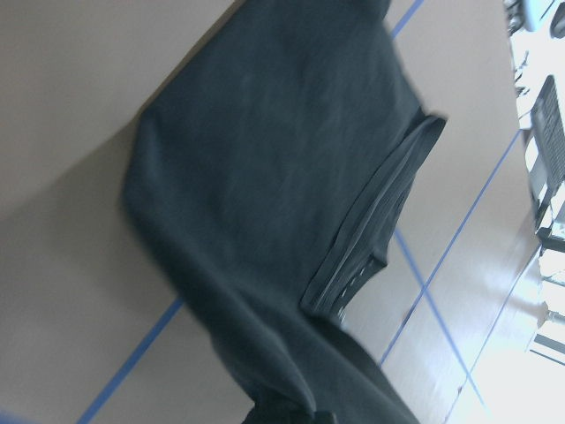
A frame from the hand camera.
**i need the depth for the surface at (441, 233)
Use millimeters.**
Close to 703mm.

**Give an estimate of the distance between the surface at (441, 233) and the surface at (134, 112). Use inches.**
Looks like 22.0in.

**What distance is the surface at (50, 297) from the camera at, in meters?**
It's roughly 0.302m from the lens.

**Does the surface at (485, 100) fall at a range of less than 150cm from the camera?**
yes

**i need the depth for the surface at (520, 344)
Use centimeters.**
Estimated at 120.5cm.

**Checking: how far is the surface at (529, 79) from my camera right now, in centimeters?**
Estimated at 105.9cm.

